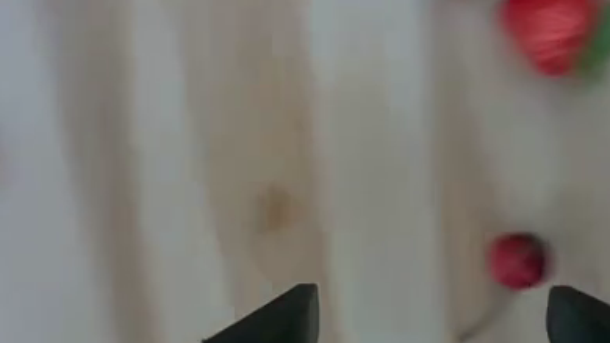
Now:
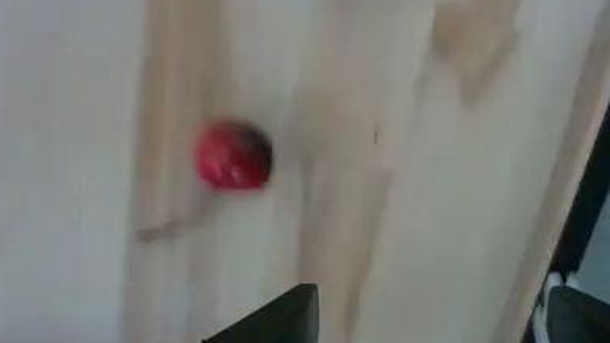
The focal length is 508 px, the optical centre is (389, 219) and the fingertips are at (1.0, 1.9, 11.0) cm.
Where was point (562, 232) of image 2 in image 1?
out of view
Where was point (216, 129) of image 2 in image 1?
[499, 243]
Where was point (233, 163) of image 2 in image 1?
[524, 266]
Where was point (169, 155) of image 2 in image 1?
[468, 272]
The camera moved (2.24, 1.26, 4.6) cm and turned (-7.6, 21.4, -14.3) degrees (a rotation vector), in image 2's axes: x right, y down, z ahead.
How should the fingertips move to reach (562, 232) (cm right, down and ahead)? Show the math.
Match in image 1: out of view, so can't triangulate
Depth by eye ≈ 26.1 cm
Right of the camera = (x - centre x) * depth / focal length = (562 - 389) * 26.1 / 508 = 8.9 cm
Down from the camera = (y - centre y) * depth / focal length = (232 - 219) * 26.1 / 508 = 0.7 cm
Offset = (right, down, depth) - fingertips = (8.9, 0.7, 26.1) - (1.0, 1.9, 11.0) = (7.9, -1.2, 15.1) cm
Between the fingers? no
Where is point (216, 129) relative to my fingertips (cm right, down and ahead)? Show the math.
Match in image 1: (499, 243)
Lens distortion: small
Without the rotation = (499, 243) rotated by (7.6, -21.4, 14.3) degrees = (308, 178)
Disparity in x = 308 - 216 = 92 px
Pixels from centre = 308 - 389 = -81 px
Depth = (focal length * move right - pixels from centre * move ahead) / disparity = (508 * 2.24 - (-81) * 4.6) / 92 = (1137.92 - (-372.6)) / 92 = 1510.52 / 92 = 16.4 cm
Right of the camera = (x - centre x) * depth / focal length = (216 - 389) * 16.4 / 508 = -5.6 cm
Down from the camera = (y - centre y) * depth / focal length = (129 - 219) * 16.4 / 508 = -2.9 cm
Offset = (right, down, depth) - fingertips = (-5.6, -2.9, 16.4) - (1.0, 1.9, 11.0) = (-6.6, -4.8, 5.4) cm
Between the fingers? no
